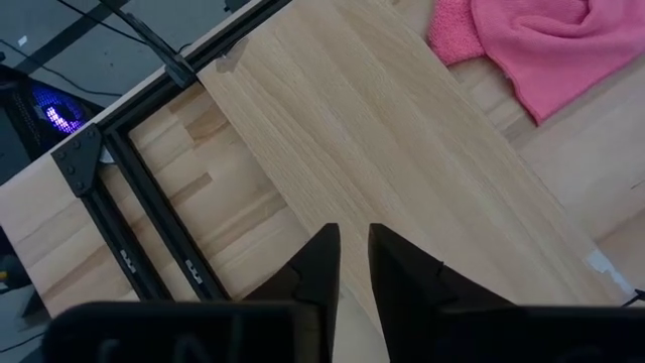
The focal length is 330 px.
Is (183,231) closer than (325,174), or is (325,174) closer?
(325,174)

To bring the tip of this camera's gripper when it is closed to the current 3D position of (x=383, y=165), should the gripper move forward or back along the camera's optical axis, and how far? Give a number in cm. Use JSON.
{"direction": "forward", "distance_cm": 19.3}

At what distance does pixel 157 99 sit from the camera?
36.3cm

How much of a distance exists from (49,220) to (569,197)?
57.1cm

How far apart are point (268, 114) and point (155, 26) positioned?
126.4 centimetres

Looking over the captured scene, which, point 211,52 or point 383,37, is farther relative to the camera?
point 211,52

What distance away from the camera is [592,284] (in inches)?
10.90

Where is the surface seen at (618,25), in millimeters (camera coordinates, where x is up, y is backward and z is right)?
(157, -320, 290)

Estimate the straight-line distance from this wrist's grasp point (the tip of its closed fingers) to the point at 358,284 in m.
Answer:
0.201

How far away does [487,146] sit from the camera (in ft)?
0.968

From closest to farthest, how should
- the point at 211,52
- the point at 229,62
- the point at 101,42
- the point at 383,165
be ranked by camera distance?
the point at 383,165, the point at 229,62, the point at 211,52, the point at 101,42

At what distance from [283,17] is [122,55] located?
1320mm

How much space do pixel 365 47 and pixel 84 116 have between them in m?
0.826

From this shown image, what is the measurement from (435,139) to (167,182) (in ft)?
0.953

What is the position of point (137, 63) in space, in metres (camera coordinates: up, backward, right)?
(0.493, -1.312, -0.760)

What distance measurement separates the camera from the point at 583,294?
27.7 cm

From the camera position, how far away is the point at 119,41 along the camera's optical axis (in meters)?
1.323

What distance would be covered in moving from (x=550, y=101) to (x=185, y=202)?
1.321 ft

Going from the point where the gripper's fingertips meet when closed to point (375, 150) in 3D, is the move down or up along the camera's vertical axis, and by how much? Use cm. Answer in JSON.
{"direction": "up", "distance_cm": 5.1}

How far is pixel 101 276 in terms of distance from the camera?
0.364 m

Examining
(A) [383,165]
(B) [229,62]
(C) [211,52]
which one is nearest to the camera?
(A) [383,165]

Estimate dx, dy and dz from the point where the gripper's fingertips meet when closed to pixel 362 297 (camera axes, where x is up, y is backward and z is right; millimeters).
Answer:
(-83, -185, 24)

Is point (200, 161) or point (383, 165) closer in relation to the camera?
point (383, 165)

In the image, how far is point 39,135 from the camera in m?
0.663

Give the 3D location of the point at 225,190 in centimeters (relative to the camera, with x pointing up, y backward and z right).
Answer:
(-0.6, -36.1, -11.0)

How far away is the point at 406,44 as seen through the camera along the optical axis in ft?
1.019

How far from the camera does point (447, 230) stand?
0.958ft
